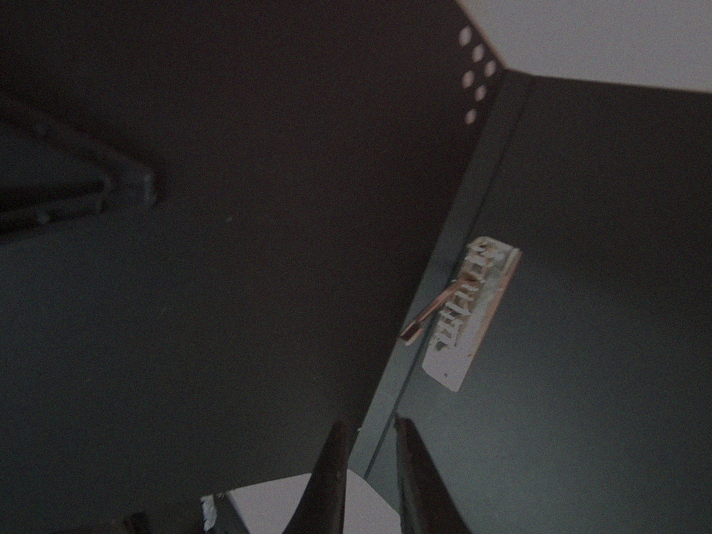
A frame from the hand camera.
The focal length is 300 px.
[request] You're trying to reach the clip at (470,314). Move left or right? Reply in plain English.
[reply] The clip at (470,314) lies to the gripper's right.
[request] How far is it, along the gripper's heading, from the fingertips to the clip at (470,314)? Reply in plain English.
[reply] In the gripper's forward direction, the gap from the tips to the clip at (470,314) measures 0.107 metres.
